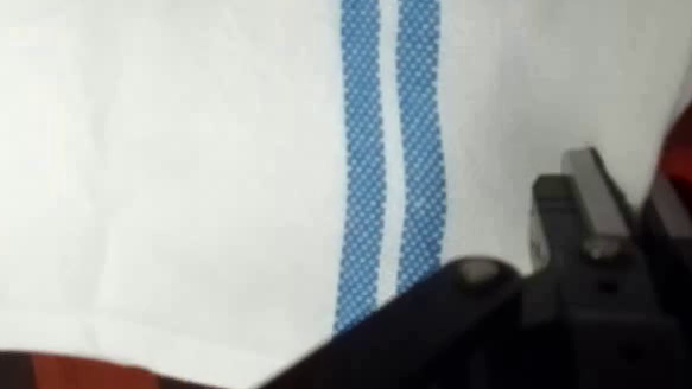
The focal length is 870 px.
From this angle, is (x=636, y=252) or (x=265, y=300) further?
(x=265, y=300)

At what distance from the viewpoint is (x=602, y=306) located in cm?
10.9

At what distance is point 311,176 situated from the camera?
8.36 inches

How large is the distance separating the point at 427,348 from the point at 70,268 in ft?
0.539

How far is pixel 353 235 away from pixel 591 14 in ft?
0.262

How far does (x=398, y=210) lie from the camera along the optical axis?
206mm

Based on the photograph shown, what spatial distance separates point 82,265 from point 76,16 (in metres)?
0.068

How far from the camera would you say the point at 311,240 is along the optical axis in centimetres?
21.8

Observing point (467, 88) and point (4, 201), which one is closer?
point (467, 88)

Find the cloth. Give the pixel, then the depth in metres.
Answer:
(162, 77), 0.217 metres

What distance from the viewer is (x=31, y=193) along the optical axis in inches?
9.62

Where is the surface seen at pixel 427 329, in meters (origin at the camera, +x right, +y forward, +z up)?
(0.011, 0.111, -0.017)

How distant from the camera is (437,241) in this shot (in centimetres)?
20.4

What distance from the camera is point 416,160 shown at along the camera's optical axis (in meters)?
0.199

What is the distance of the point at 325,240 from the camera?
217 mm

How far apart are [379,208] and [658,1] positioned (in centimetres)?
8.2

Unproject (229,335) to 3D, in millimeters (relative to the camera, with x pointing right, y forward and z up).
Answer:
(-30, 238, -36)

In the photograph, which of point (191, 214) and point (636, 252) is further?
point (191, 214)
